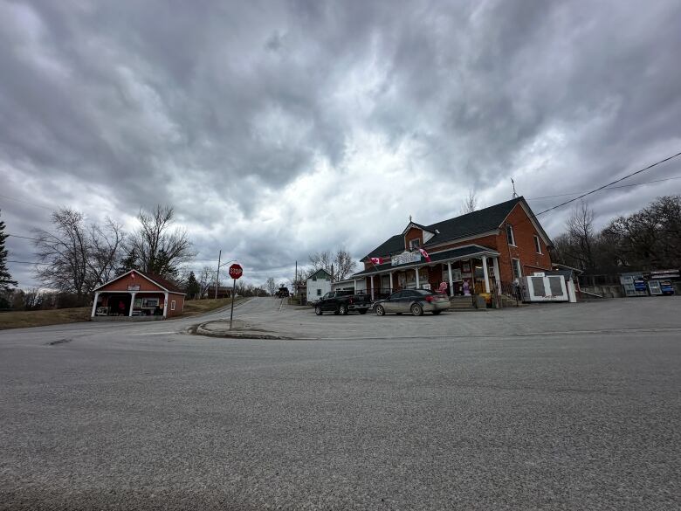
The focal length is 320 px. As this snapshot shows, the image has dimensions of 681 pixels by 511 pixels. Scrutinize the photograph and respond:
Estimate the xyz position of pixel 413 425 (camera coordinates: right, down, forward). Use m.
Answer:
(0.63, 1.48, 2.77)

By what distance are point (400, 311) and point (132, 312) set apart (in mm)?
29017

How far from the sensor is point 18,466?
2.24 meters

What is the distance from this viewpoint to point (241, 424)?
115 inches

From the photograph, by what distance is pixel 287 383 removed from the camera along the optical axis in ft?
14.4

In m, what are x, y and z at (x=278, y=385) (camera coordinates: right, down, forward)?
(-0.83, 1.76, 4.29)

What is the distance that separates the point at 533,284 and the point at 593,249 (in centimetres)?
3714

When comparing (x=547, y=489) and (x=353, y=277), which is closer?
(x=547, y=489)

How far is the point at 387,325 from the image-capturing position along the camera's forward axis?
1430cm

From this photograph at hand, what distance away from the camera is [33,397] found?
3.98m

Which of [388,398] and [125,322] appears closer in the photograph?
[388,398]

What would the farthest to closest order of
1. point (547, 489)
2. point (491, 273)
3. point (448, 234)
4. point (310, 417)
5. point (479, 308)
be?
point (448, 234)
point (491, 273)
point (479, 308)
point (310, 417)
point (547, 489)

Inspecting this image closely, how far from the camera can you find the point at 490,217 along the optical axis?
28031mm

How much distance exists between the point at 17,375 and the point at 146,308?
32.9 meters

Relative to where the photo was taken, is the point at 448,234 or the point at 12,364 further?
the point at 448,234

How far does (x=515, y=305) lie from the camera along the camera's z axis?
21656 mm

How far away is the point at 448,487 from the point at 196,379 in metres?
4.10

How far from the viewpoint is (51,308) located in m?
40.9

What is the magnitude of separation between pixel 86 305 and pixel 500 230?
48.2 meters

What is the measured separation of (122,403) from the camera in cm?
367

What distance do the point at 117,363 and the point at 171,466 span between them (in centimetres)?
527

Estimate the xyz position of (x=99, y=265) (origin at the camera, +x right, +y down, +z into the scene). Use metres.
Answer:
(-32.43, 1.41, 42.88)

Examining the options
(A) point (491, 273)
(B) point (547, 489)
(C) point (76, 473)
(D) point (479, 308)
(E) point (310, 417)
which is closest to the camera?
(B) point (547, 489)
